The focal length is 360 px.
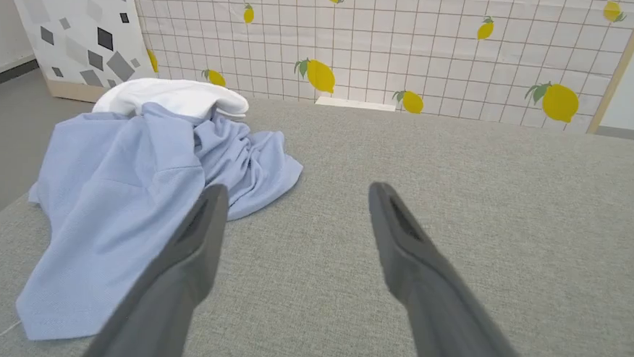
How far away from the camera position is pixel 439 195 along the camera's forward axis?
1.054 feet

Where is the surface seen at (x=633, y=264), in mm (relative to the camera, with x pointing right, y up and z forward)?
(226, -62, 265)

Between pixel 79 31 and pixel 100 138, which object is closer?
pixel 100 138

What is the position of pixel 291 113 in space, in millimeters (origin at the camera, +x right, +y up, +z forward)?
(-35, 87, 464)

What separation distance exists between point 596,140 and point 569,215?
18.3 cm

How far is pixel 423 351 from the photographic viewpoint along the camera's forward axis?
0.237ft

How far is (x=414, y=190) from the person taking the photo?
32.7cm

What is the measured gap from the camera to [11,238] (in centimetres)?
28.9

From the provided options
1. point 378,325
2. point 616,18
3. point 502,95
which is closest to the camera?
point 378,325

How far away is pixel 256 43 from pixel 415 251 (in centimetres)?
99.9

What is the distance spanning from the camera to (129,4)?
0.99 meters

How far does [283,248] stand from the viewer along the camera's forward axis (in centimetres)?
27.1

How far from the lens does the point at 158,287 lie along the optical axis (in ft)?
0.23

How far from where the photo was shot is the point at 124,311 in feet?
0.21

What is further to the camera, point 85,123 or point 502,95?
point 502,95

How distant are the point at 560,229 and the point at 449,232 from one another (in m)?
0.09

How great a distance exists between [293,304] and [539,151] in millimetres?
317

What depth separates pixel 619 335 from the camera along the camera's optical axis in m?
0.22

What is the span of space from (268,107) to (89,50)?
103.3 centimetres

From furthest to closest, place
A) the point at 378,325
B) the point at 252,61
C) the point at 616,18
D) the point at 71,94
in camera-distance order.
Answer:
the point at 71,94
the point at 252,61
the point at 616,18
the point at 378,325

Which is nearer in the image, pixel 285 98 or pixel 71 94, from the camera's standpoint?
pixel 285 98

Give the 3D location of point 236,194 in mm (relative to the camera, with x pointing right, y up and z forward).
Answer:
(-68, -13, 293)

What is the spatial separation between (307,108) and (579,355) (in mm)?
378
